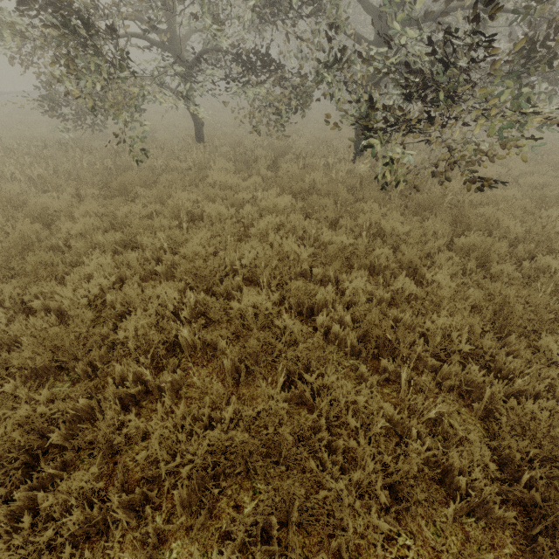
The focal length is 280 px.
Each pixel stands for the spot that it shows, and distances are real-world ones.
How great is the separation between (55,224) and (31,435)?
5.12 meters

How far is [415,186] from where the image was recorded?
18.8 ft

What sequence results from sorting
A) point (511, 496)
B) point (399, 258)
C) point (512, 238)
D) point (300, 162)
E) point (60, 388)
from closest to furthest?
point (511, 496) → point (60, 388) → point (399, 258) → point (512, 238) → point (300, 162)

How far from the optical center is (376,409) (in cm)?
276

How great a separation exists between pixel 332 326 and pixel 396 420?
135 cm

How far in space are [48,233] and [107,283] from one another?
9.43 feet

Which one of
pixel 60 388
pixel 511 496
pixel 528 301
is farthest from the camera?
pixel 528 301

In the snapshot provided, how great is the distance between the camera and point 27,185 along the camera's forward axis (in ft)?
25.9

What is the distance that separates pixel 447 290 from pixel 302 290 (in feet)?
6.25

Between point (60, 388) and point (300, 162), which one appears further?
point (300, 162)

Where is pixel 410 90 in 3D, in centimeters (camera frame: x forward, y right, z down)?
(532, 249, -360)

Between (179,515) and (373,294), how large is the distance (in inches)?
138

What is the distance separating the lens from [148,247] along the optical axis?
5.28 metres

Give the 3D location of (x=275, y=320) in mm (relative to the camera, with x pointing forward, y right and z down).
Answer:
(3545, -50, 526)

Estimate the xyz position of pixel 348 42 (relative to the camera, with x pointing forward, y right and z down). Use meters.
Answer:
(18.14, 4.51, -15.39)

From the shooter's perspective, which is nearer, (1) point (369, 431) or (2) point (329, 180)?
(1) point (369, 431)

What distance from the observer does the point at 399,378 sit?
3309mm

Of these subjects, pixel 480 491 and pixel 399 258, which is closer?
pixel 480 491

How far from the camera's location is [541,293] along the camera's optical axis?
12.7ft

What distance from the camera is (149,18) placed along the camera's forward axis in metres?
6.61

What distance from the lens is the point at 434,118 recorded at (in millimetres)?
4914

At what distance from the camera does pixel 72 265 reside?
204 inches

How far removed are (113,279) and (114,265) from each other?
2.30 feet
